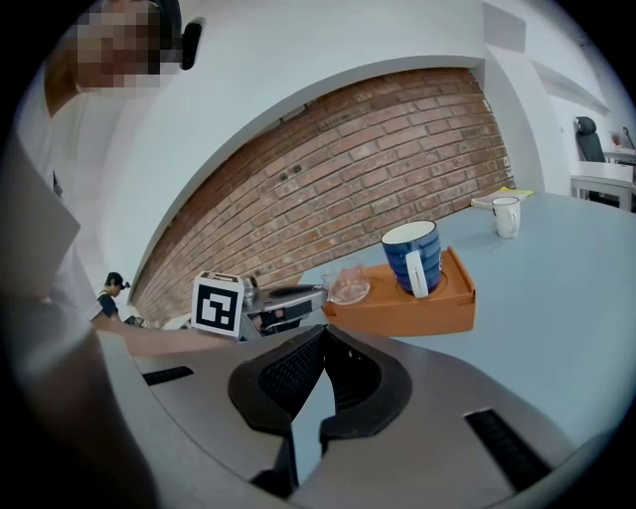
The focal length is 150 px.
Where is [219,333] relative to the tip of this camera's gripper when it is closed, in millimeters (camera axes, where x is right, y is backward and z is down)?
(-120, -40, 42)

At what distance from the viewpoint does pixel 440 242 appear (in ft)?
1.336

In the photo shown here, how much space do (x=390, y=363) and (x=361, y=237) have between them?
2.019 feet

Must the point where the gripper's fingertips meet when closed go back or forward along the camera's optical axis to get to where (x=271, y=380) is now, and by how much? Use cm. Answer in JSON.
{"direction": "back", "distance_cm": 5.0}

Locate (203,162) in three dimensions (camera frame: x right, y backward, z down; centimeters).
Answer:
(-52.6, -48.4, -39.9)

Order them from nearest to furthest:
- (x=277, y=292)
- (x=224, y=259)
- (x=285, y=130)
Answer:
1. (x=277, y=292)
2. (x=285, y=130)
3. (x=224, y=259)

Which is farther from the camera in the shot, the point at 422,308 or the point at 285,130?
the point at 285,130

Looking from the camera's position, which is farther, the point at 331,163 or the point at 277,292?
the point at 331,163

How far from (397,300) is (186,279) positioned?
144.0cm

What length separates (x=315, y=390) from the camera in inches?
7.62

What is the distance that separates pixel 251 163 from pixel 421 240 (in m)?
0.747

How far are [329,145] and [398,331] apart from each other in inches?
25.97

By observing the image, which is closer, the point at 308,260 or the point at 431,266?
the point at 431,266

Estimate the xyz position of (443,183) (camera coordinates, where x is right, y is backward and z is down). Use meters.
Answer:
(0.508, -0.507, -0.305)

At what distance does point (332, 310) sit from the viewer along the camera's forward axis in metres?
0.257

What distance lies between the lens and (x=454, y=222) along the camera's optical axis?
46.5cm

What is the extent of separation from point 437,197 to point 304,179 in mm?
578

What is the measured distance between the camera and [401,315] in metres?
0.200

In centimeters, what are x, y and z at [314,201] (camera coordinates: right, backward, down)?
(-4.3, -62.2, -22.9)

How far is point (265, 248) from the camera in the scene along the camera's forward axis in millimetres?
735

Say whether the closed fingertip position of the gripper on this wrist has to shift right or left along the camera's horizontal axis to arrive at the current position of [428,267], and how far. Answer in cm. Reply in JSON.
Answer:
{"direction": "right", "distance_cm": 13.5}

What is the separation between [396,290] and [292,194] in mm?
573

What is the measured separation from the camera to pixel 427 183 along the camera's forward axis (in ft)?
1.711

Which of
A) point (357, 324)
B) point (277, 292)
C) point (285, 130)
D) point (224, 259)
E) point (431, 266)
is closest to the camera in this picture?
point (431, 266)

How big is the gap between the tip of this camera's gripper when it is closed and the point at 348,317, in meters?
0.161

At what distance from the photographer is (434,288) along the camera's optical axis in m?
0.181

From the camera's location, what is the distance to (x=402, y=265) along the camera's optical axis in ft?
0.585
